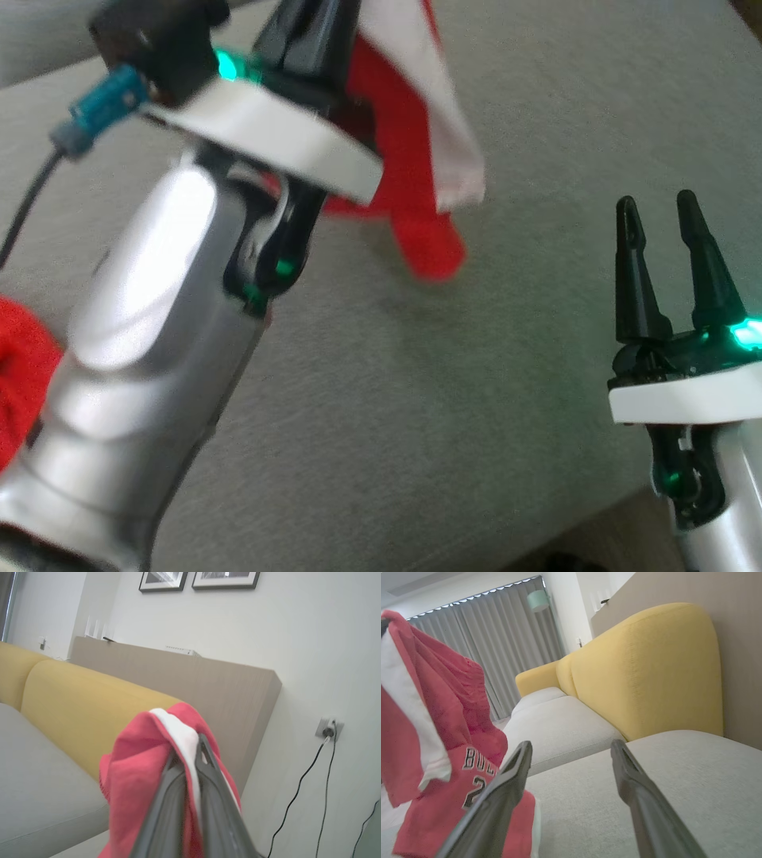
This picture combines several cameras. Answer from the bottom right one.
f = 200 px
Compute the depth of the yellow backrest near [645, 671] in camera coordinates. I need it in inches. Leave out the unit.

22.5

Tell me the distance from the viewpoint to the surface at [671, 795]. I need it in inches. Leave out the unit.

11.0

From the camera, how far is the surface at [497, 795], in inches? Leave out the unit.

2.7

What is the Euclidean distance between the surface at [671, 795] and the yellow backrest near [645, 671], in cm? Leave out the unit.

38.3

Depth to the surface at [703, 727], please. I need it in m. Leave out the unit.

0.628

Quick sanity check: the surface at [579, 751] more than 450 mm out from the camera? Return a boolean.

true

